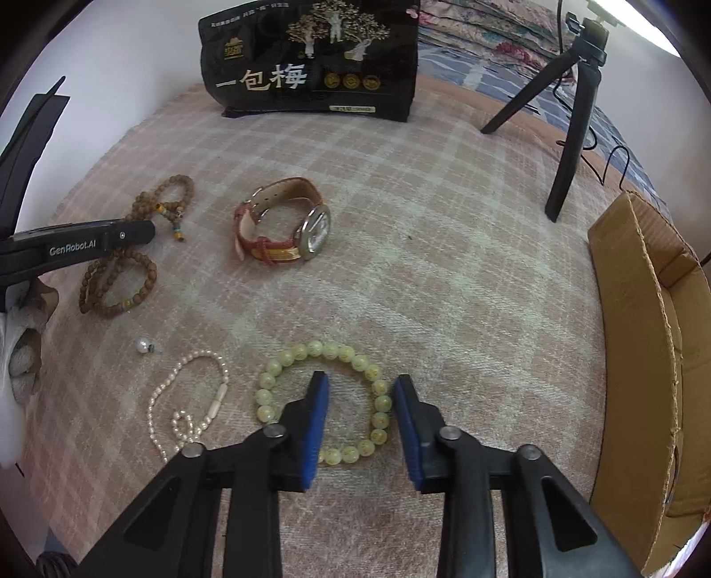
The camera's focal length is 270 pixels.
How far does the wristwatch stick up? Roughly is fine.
20 millimetres
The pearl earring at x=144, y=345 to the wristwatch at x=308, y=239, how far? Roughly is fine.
116 millimetres
